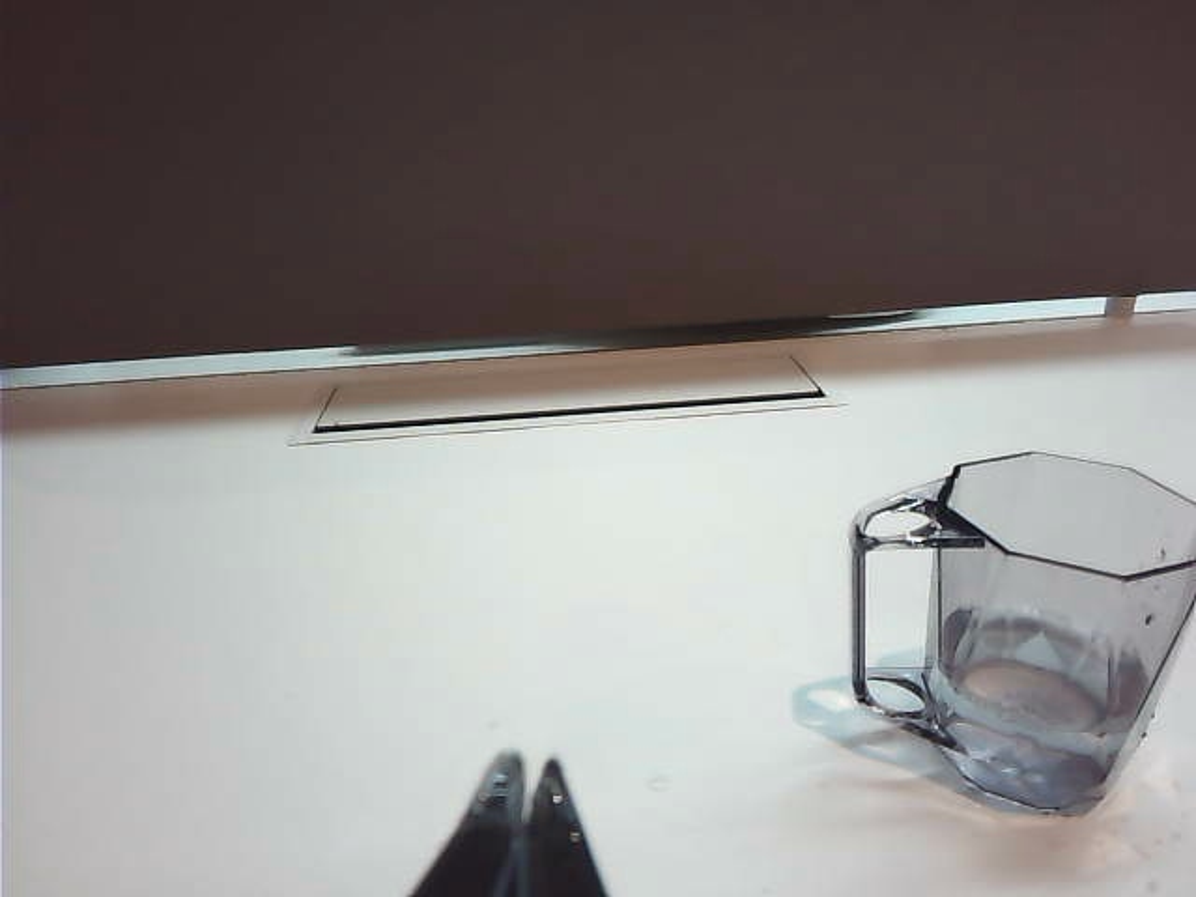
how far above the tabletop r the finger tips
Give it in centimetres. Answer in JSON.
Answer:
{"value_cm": 17.0}
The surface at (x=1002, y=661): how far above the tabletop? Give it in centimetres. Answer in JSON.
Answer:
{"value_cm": 6.3}
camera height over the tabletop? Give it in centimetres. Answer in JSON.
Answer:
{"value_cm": 24.5}
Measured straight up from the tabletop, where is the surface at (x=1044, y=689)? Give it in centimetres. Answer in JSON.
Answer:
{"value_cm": 5.6}
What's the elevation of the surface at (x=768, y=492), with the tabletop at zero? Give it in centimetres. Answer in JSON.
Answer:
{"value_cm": 0.0}
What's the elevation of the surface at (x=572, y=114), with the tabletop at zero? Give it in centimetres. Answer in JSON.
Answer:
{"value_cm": 19.6}
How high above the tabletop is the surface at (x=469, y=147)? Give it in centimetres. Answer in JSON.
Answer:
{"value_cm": 17.7}
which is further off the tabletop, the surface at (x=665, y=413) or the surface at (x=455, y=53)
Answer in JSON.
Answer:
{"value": "surface at (x=455, y=53)"}
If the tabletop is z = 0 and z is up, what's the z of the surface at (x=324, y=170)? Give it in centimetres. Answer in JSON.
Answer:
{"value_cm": 16.6}
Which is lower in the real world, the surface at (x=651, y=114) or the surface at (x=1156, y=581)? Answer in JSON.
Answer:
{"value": "surface at (x=1156, y=581)"}
